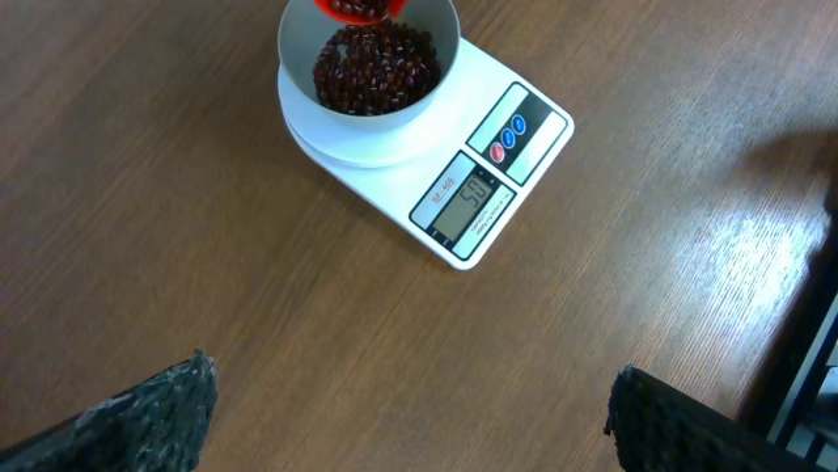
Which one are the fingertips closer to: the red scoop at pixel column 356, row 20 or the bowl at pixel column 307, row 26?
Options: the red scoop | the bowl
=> the red scoop
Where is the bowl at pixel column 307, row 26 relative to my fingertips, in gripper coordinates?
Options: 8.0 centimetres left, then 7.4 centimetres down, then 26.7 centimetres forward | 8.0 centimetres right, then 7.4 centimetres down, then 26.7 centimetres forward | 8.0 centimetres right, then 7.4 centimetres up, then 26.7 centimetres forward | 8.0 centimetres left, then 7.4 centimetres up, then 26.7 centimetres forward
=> 8.0 centimetres left, then 7.4 centimetres up, then 26.7 centimetres forward
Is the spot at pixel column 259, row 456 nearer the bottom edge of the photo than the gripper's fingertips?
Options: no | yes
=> yes
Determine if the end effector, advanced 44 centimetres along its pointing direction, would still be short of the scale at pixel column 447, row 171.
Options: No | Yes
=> No
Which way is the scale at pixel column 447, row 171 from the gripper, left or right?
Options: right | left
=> right
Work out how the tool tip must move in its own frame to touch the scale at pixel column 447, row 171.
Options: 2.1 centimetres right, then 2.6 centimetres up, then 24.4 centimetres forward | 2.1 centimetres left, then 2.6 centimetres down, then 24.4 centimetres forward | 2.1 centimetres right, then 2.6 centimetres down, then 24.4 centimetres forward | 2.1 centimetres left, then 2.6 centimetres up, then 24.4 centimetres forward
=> 2.1 centimetres right, then 2.6 centimetres down, then 24.4 centimetres forward
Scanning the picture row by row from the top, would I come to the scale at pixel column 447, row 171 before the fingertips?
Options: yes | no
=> yes
